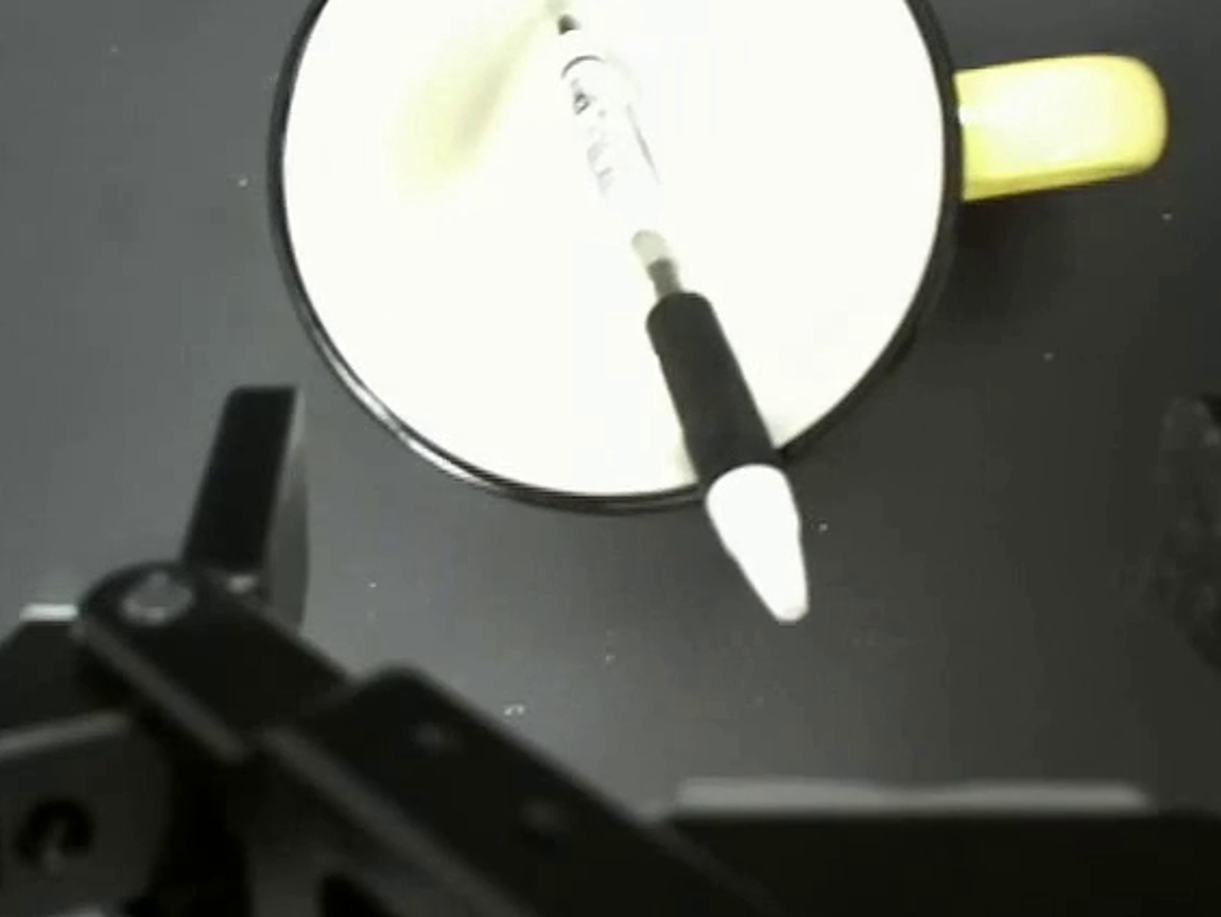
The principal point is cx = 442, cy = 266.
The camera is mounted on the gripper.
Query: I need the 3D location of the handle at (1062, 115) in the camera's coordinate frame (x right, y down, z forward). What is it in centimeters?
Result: (8.5, -2.1, 21.7)
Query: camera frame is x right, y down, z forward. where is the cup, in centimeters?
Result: (0.2, -0.1, 23.5)
